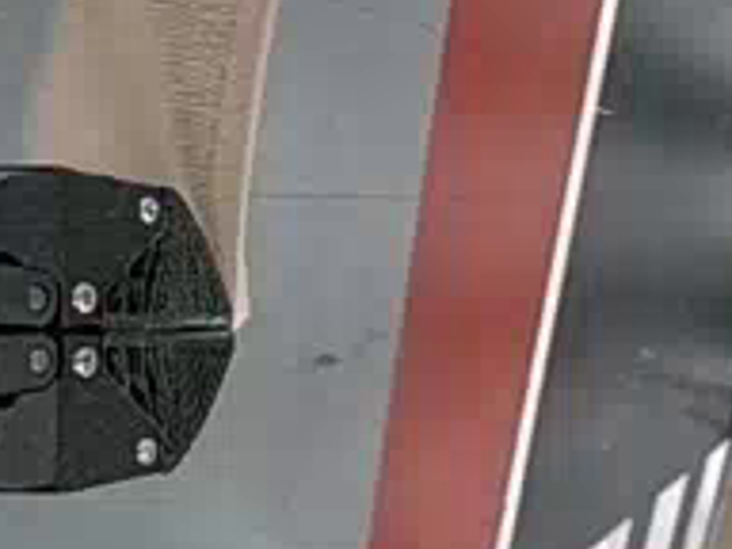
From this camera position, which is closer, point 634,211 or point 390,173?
point 390,173

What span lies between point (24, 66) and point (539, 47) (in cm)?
156.8

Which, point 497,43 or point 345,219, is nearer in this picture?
point 345,219

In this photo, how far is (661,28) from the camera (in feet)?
10.260

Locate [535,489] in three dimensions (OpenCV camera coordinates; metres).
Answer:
(0.701, 0.888, 3.308)

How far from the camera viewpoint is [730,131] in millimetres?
4045

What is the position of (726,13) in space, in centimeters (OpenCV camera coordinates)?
(163.0, -119.0, 359.6)

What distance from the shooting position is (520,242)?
271.4 centimetres

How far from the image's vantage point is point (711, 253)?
4.285 m

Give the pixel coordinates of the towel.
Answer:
(200, 43)

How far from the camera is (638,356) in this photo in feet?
12.605

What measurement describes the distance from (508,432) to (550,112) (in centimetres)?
116.2

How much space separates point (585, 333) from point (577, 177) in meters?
0.728

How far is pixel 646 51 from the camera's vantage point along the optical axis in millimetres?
3081

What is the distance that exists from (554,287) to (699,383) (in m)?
2.354

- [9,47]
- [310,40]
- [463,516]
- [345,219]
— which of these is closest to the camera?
[9,47]

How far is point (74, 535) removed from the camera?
1673 millimetres

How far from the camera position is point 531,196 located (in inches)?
106.13
